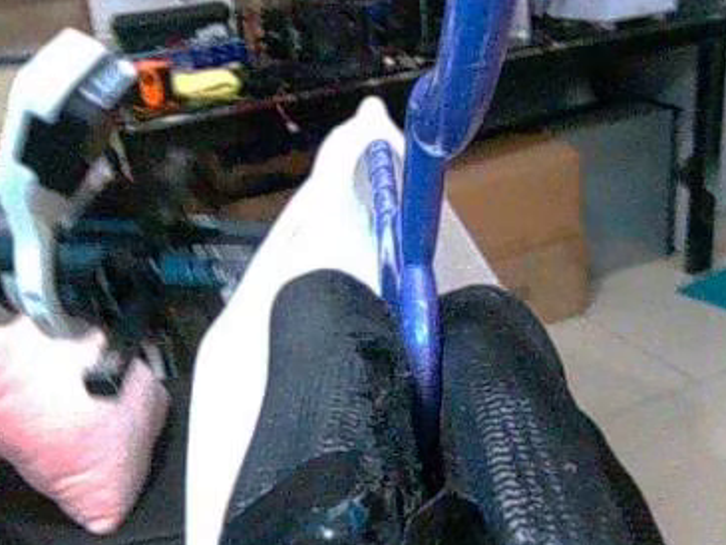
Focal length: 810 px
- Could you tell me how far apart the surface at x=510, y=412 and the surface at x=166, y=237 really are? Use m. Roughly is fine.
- ~0.29 m
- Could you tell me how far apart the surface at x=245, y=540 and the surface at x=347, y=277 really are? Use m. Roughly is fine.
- ~0.03 m
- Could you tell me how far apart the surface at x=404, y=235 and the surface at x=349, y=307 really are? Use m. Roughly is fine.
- ~0.01 m
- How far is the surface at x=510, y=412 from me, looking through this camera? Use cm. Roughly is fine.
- ~7 cm
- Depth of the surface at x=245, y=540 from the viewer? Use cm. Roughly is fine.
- ~6 cm
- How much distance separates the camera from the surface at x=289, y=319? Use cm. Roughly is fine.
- ~8 cm
